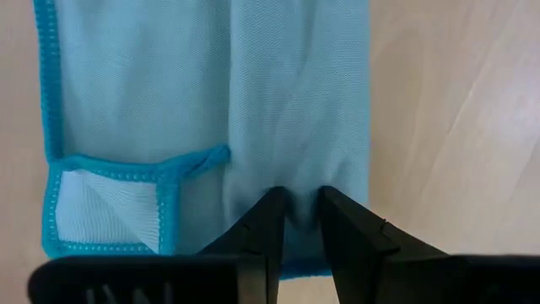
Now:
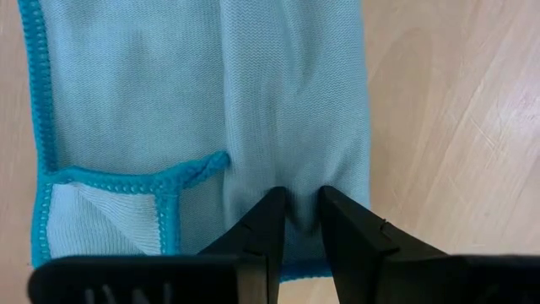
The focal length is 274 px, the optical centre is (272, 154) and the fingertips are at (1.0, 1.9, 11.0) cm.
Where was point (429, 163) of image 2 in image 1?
[423, 165]
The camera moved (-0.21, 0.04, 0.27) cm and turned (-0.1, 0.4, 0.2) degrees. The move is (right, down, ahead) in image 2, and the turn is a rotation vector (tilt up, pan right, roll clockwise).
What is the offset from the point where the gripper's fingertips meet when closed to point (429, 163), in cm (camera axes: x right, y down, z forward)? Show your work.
Match in image 1: (423, 165)
Lens distortion: small
Corrected for the turn = (423, 165) rotated by (0.1, -0.4, -0.2) degrees = (421, 164)
Disparity in x = 421 - 429 = -8 px, too small to triangulate
Estimated depth ≈ 10.6 cm
Right of the camera = (x - centre x) · depth / focal length = (429 - 272) · 10.6 / 274 = 6.1 cm
Down from the camera = (y - centre y) · depth / focal length = (163 - 154) · 10.6 / 274 = 0.3 cm
Offset = (right, down, depth) - fingertips = (6.1, 0.3, 10.6) - (1.0, 1.9, 11.0) = (5.1, -1.6, -0.4) cm
Would the fingertips close on that exact spot? no
